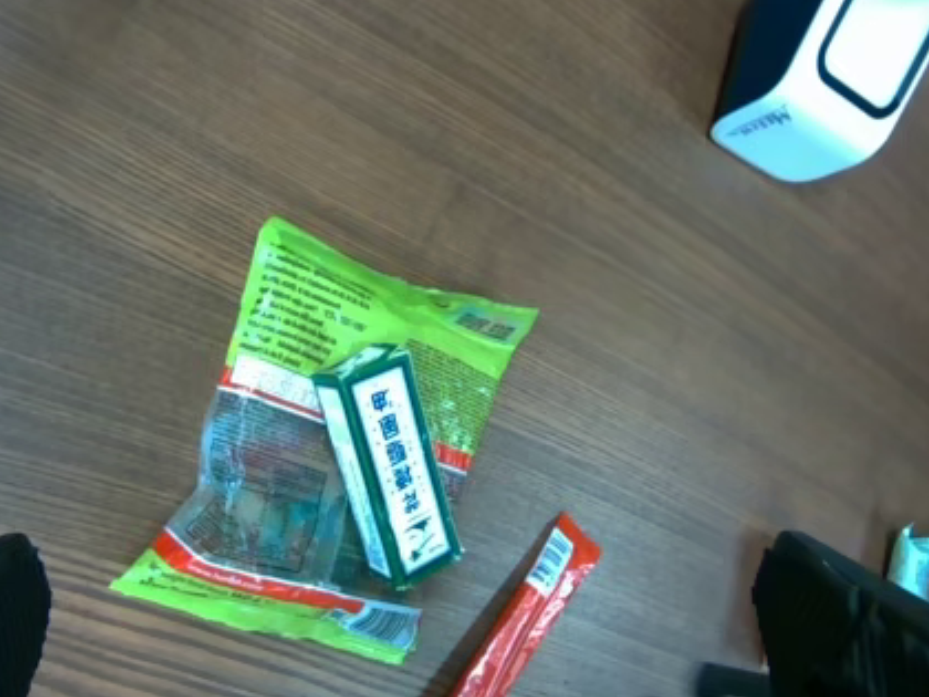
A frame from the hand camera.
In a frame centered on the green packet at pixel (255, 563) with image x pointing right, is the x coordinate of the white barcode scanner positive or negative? Positive
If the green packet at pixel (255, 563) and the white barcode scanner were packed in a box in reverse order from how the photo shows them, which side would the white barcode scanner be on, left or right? Left
